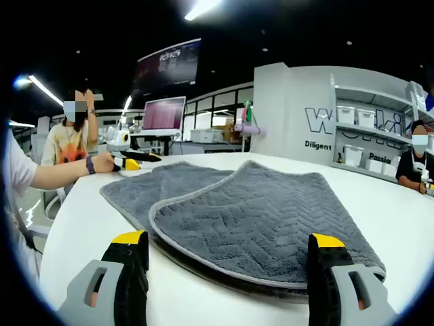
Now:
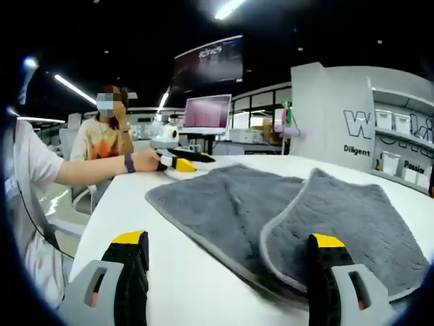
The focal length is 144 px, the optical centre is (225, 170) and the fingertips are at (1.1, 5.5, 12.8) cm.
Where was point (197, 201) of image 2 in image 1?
[135, 192]
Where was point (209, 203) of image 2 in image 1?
[142, 192]
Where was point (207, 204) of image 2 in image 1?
[140, 193]
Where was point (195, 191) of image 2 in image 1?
[136, 184]
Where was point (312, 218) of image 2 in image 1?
[222, 201]
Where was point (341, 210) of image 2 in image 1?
[260, 195]
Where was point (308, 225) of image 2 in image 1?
[213, 206]
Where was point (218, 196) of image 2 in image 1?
[153, 187]
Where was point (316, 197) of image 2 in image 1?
[241, 186]
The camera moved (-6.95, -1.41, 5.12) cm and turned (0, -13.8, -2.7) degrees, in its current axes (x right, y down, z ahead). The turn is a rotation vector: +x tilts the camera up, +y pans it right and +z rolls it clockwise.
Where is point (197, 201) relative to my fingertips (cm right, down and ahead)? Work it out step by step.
Match in image 1: (135, 192)
Lens distortion: too large to triangulate
Estimated depth ≈ 21.7 cm
Right of the camera ≈ -4.3 cm
Down from the camera ≈ 4.8 cm
From the fingertips = (right, down, depth) - fingertips = (-4.3, 4.8, 21.7) - (1.1, 5.5, 12.8) = (-5.4, -0.7, 8.9) cm
Between the fingers? no
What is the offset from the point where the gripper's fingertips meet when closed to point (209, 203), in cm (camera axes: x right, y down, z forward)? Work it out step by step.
Match in image 1: (142, 192)
Lens distortion: too large to triangulate
Estimated depth ≈ 21.2 cm
Right of the camera = (x - centre x) × depth / focal length = (209 - 225) × 21.2 / 144 = -2.4 cm
Down from the camera = (y - centre y) × depth / focal length = (203 - 170) × 21.2 / 144 = 4.9 cm
From the fingertips = (right, down, depth) - fingertips = (-2.4, 4.9, 21.2) - (1.1, 5.5, 12.8) = (-3.5, -0.6, 8.4) cm
Between the fingers? no
